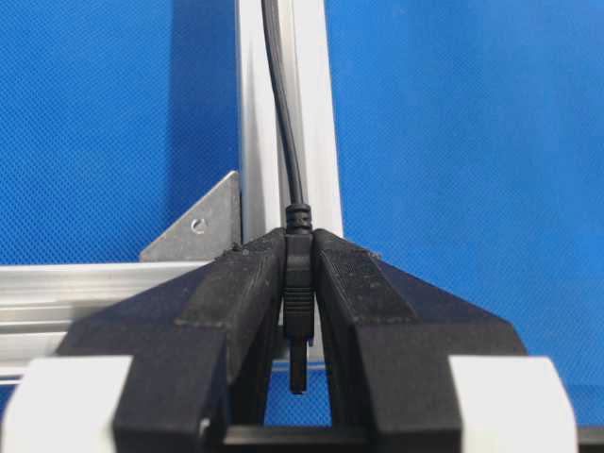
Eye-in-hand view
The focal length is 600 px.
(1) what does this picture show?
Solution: A black gripper with pale fingertip pads is up against a slim dark rod or cable, with silver aluminium bars and a bracket on a blue textured surface behind it.
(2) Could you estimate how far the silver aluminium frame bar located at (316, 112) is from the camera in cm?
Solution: About 18.1 centimetres
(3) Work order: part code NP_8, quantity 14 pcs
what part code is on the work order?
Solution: The part code is NP_8.
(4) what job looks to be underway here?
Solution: Gripping or handling a thin dark cable-like item
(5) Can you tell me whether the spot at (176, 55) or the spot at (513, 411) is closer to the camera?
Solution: The spot at (513, 411)
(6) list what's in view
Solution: Gripper fingers, thin dark tool or cable, aluminium bars, corner bracket, blue surface
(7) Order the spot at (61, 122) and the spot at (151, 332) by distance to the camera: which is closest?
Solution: The spot at (151, 332)
